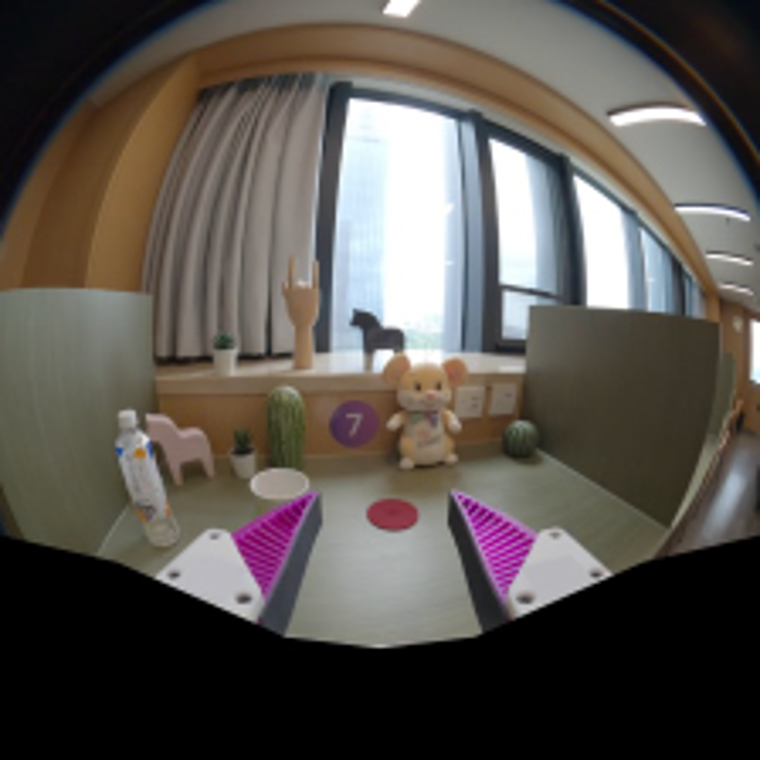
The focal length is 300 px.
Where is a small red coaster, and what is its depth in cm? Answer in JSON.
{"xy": [388, 514], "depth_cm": 48.4}
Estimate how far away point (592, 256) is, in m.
1.487
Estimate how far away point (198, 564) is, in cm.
6.6
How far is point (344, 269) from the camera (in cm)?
118.5
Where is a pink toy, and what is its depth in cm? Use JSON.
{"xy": [191, 446], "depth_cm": 50.9}
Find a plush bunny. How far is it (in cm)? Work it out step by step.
Pixel: (422, 395)
Edges: (414, 464), (426, 363)
Size in the image = √((426 - 414)² + (464 - 363)²) = 102 px
Physical size ≈ 22.7 cm
Depth = focal length · physical size / size in the image = 300 · 22.7 / 102 = 66.8 cm
